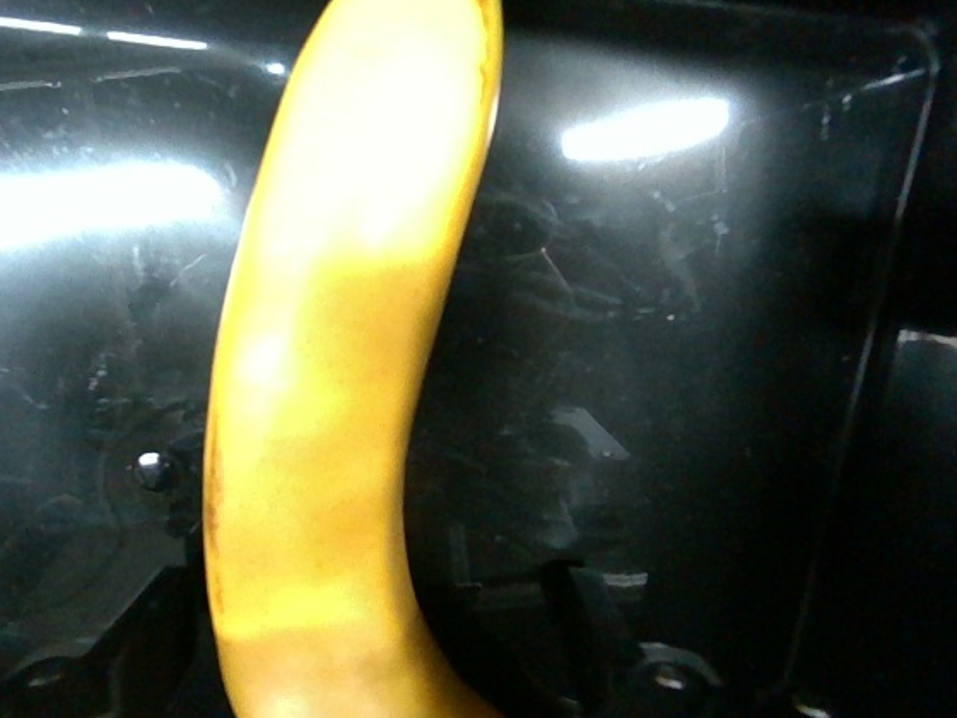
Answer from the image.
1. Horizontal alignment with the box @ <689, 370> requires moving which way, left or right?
Right.
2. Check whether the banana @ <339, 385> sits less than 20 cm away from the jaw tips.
Yes.
